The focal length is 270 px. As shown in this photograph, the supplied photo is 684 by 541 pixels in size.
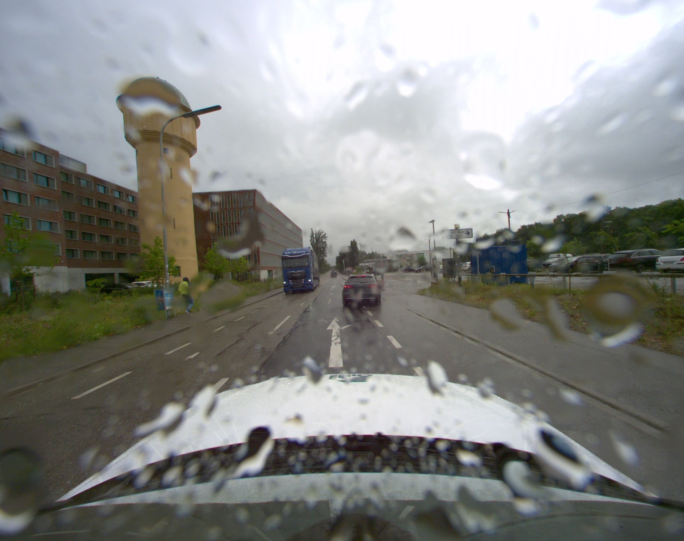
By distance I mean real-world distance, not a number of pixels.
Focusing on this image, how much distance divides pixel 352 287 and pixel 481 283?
6562 mm

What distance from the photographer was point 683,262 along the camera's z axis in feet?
50.7

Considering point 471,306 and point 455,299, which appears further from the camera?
point 455,299

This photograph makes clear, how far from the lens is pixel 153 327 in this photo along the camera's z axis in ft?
31.4

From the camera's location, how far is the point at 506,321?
6.63 meters

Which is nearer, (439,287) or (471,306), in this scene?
(471,306)

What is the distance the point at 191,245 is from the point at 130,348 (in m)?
50.0

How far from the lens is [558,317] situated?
6.30 meters

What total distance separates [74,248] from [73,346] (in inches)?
2047

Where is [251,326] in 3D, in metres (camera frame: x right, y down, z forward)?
(-2.84, 1.74, 8.40)

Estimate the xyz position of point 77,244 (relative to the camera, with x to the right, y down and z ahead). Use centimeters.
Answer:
(-4337, -421, 4477)

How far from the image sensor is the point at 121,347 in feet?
22.2

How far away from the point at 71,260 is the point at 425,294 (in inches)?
2200

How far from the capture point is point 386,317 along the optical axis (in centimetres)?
845

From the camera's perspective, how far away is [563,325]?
572 centimetres

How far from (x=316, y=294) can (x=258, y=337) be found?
13.2m

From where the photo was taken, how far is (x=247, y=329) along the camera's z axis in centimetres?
790

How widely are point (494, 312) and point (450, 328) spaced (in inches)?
93.8

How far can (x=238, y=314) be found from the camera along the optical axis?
463 inches

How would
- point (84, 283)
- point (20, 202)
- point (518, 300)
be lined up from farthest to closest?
point (84, 283)
point (20, 202)
point (518, 300)

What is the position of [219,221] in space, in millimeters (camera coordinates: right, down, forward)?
(-27995, -10944, 61601)

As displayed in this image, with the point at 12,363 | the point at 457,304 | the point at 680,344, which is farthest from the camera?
the point at 457,304

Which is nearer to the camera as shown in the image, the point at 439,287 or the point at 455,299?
the point at 455,299
